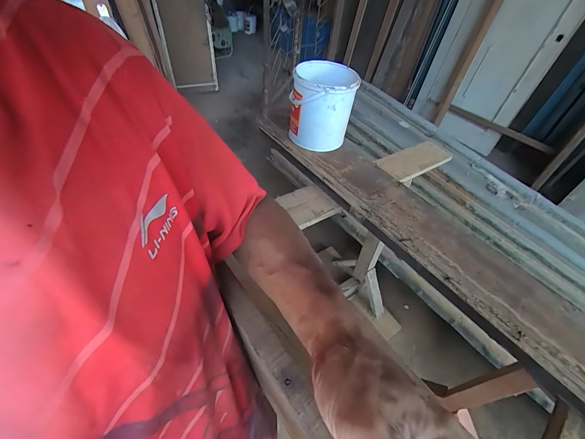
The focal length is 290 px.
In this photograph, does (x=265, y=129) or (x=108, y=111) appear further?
(x=265, y=129)

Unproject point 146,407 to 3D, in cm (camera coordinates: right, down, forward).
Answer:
(-9.9, 12.7, 19.3)

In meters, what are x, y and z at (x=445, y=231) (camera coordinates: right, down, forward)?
(0.361, 0.028, 0.673)

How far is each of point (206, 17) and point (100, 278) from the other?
272.9 centimetres

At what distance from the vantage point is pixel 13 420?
0.12 metres

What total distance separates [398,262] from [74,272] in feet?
4.55

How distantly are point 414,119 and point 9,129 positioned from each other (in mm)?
1977

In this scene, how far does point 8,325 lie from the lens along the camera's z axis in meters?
0.12

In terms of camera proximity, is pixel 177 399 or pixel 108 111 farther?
pixel 177 399

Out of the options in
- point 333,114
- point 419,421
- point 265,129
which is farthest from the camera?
point 265,129

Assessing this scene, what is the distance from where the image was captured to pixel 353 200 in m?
0.72

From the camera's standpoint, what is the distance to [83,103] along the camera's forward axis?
6.63 inches

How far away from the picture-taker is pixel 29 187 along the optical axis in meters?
0.13

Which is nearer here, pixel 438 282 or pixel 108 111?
pixel 108 111

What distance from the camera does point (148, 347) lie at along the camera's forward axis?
177 millimetres

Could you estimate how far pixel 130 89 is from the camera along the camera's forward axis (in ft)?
0.62

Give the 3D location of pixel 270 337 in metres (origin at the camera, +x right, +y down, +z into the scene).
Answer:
(-0.024, 0.129, 0.313)

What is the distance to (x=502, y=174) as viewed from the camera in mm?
1644

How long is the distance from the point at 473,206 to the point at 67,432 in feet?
6.03

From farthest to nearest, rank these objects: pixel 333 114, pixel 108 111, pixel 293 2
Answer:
pixel 293 2, pixel 333 114, pixel 108 111

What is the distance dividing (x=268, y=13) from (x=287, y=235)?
224.4 cm

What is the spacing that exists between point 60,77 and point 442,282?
0.65 metres

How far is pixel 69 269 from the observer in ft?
0.44
